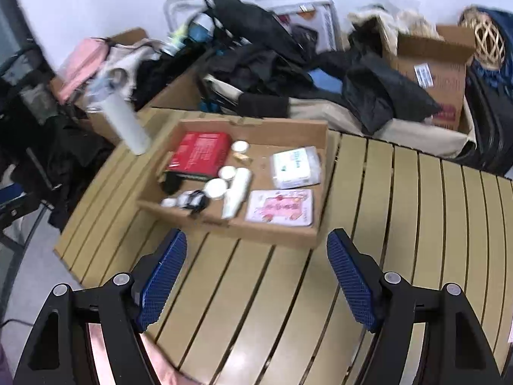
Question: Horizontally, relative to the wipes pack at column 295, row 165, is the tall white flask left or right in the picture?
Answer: left

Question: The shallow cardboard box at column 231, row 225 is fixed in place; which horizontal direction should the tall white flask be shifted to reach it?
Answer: right

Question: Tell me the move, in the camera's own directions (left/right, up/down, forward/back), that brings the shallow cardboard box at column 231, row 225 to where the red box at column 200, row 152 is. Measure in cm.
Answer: left 7.5, then up 11.5, then forward 13.1

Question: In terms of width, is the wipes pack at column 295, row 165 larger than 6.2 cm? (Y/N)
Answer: Y

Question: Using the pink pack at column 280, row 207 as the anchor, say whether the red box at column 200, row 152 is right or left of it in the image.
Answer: left

